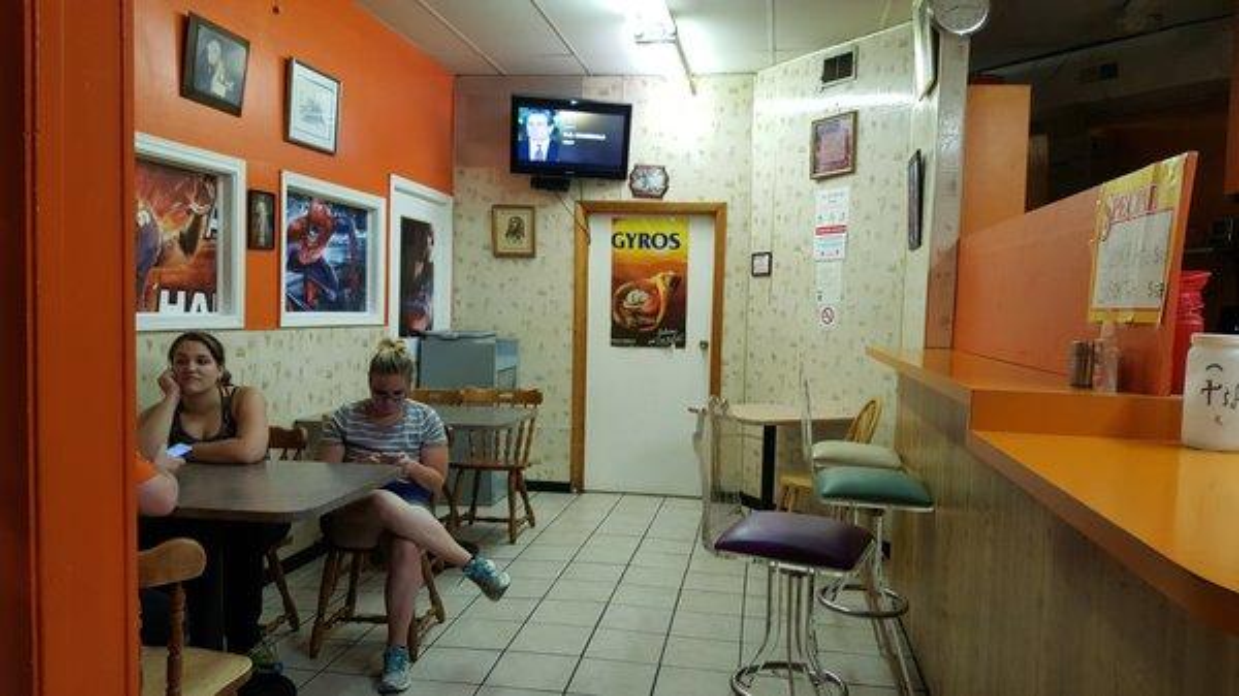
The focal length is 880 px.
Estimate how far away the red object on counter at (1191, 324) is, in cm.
176.4
